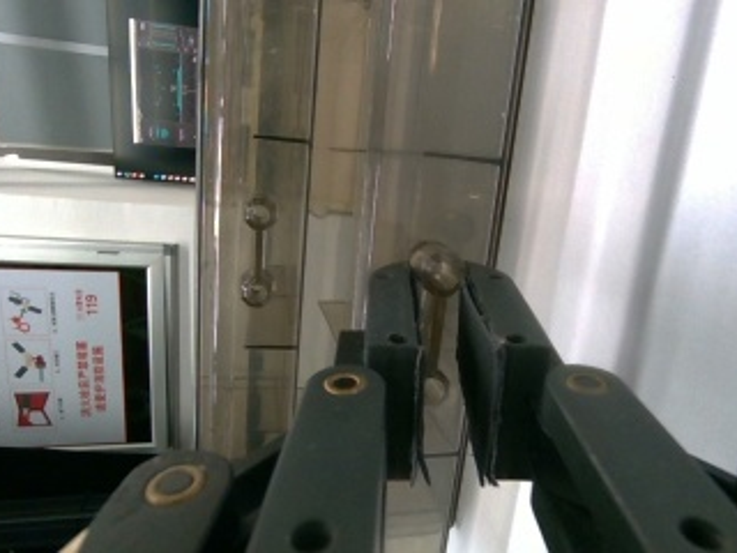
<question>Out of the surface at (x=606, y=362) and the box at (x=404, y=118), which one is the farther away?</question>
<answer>The box at (x=404, y=118)</answer>
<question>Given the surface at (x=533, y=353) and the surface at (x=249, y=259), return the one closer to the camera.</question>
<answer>The surface at (x=533, y=353)</answer>
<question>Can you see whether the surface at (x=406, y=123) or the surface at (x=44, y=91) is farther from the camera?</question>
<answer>The surface at (x=44, y=91)</answer>
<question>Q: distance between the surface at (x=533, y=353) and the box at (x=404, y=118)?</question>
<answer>4.2 in</answer>
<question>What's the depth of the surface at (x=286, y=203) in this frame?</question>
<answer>6.4 in</answer>
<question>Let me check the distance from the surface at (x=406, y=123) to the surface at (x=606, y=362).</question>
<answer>3.7 in</answer>
